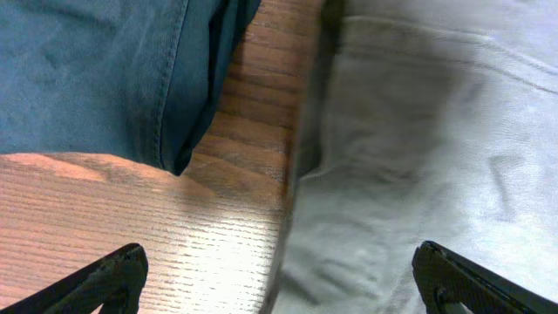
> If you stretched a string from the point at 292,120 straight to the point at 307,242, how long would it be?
around 69 mm
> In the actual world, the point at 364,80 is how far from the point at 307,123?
around 39 mm
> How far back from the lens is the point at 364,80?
around 156 mm
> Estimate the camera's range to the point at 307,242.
around 159 mm
